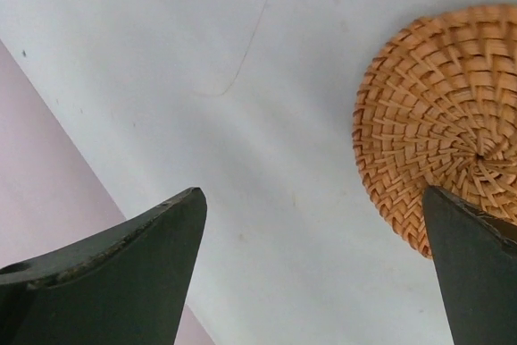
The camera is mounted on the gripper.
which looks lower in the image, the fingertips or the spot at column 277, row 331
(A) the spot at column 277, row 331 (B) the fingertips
A
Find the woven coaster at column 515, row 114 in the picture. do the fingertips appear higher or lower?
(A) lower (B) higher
A
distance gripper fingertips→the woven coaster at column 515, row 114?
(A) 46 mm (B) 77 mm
B
